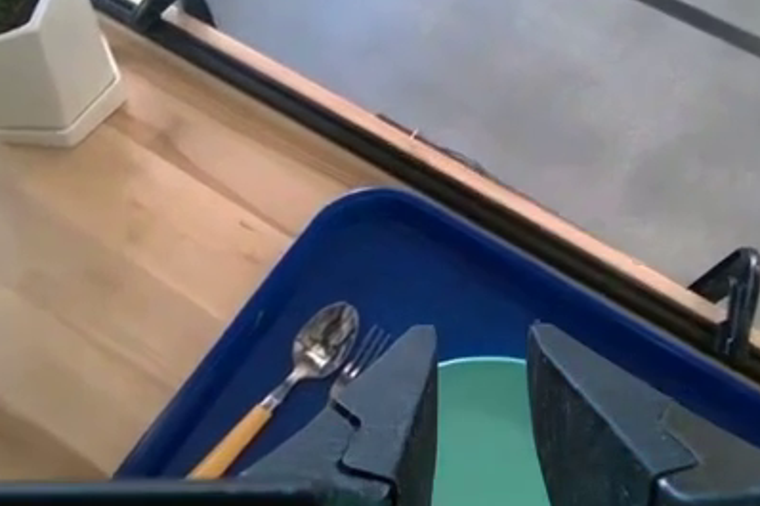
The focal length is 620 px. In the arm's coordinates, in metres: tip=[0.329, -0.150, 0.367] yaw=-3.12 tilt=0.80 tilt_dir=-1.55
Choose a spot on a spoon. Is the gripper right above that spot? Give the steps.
Spoon: pixel (323, 340)
Where the gripper would land: (443, 490)
Error right in the image ≈ -0.092 m
Error up in the image ≈ 0.107 m
Image right, in the arm's axes = (cos(yaw), sin(yaw)) = (cos(-3.12), sin(-3.12)) = (-1.000, -0.022)
Image up, in the arm's axes = (-sin(yaw), cos(yaw)) = (0.022, -1.000)
Move = error right * image right + error up * image up = -0.092 * (-1.000, -0.022) + 0.107 * (0.022, -1.000) = (0.094, -0.105) m
New position = tip + move = (0.329, -0.150) + (0.094, -0.105) = (0.423, -0.255) m
Distance to move = sqrt(0.094^2 + (-0.105)^2) = 0.141 m
Lined up (within 0.02 m)? 0.141 >= 0.02, so no
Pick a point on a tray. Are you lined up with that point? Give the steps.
Tray: pixel (390, 254)
Where the gripper would land: (443, 490)
Error right in the image ≈ -0.042 m
Error up in the image ≈ 0.184 m
Image right, in the arm's axes = (cos(yaw), sin(yaw)) = (cos(-3.12), sin(-3.12)) = (-1.000, -0.022)
Image up, in the arm's axes = (-sin(yaw), cos(yaw)) = (0.022, -1.000)
Move = error right * image right + error up * image up = -0.042 * (-1.000, -0.022) + 0.184 * (0.022, -1.000) = (0.046, -0.183) m
New position = tip + move = (0.329, -0.150) + (0.046, -0.183) = (0.375, -0.333) m
Distance to move = sqrt(0.046^2 + (-0.183)^2) = 0.189 m
Lined up (within 0.02 m)? 0.189 >= 0.02, so no
